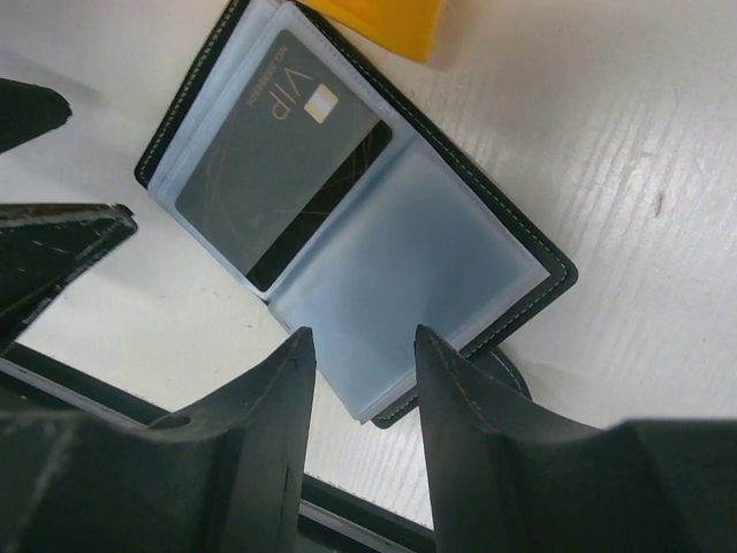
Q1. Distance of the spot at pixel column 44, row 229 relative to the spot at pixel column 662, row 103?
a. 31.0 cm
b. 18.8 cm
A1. b

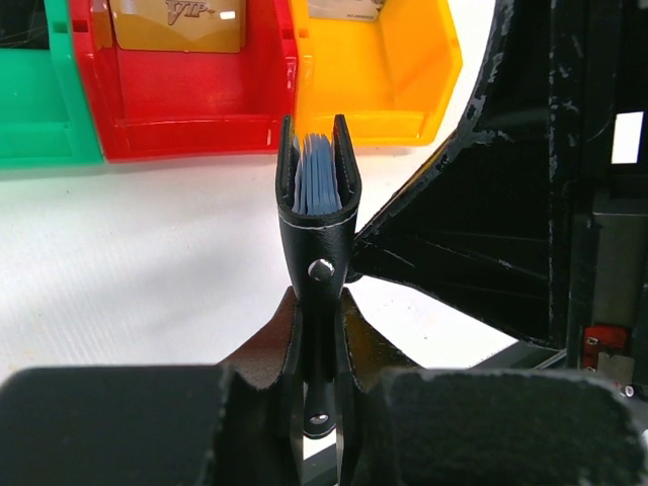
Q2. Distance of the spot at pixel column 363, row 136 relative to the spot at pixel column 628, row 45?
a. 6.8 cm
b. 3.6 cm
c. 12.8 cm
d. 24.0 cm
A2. d

